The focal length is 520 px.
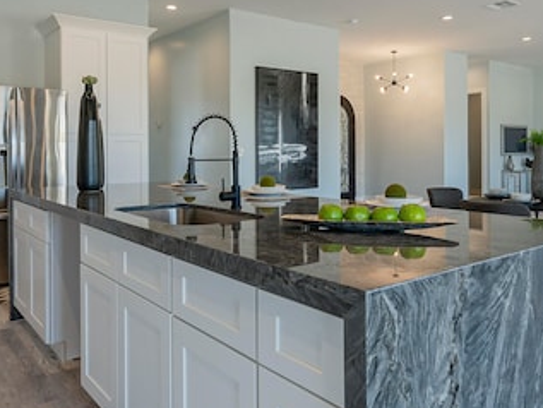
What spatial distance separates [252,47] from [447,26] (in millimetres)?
2826

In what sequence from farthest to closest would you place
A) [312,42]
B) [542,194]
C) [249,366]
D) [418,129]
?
1. [418,129]
2. [312,42]
3. [542,194]
4. [249,366]

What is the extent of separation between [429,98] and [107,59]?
6.13m

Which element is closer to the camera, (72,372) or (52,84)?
(72,372)

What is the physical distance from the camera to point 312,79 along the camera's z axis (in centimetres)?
718

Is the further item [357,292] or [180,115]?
[180,115]

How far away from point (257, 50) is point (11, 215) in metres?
4.10

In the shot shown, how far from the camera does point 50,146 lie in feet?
14.5

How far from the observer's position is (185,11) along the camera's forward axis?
20.6ft

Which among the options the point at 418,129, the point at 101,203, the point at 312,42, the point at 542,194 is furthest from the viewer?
the point at 418,129

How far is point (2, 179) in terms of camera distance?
4212 millimetres

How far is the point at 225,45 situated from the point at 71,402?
4.96 meters

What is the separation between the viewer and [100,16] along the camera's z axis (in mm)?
5258

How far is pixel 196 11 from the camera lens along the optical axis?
6.32 metres

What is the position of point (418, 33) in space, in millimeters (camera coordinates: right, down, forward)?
(2176, -2535, 7578)

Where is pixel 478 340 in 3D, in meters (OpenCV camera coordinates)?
(0.44, 0.28, 1.14)

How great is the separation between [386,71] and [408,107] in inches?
35.3

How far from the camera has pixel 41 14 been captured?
4.92 m

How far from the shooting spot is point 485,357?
1.16 metres

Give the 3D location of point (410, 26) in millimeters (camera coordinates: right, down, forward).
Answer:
(1941, -2498, 7171)

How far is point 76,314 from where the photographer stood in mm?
2763

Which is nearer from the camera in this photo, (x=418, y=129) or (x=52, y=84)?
(x=52, y=84)

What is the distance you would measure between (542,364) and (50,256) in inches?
89.0
